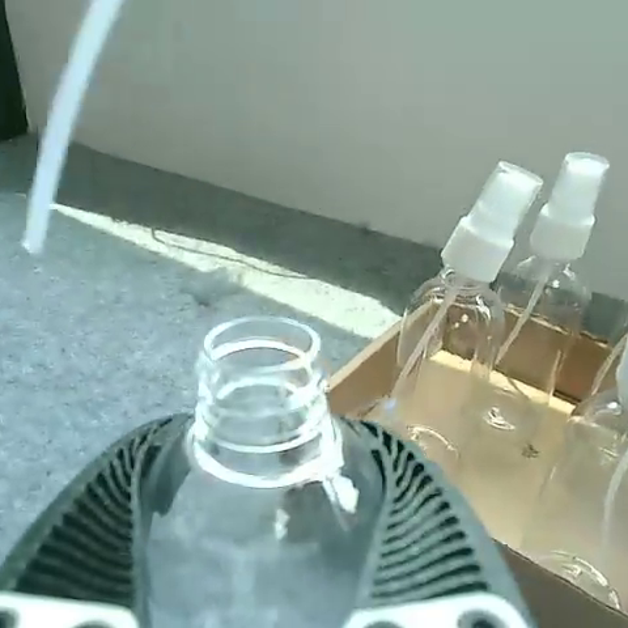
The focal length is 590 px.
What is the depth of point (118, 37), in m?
0.580
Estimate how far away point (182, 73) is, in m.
0.557
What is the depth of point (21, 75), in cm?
67.9
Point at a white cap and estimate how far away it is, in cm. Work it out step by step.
Position in the image: (479, 245)
Edges: (471, 210), (513, 233)
Span in pixels = √((513 − 471)² + (233 − 210)²) = 48 px
Physical span ≈ 1.8 cm
Depth = focal length × physical span / span in pixels = 590 × 1.8 / 48 = 22.1 cm
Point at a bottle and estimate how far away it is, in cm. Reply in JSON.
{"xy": [615, 500], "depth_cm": 18.3}
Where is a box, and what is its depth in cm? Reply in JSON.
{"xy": [558, 605], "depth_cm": 20.0}
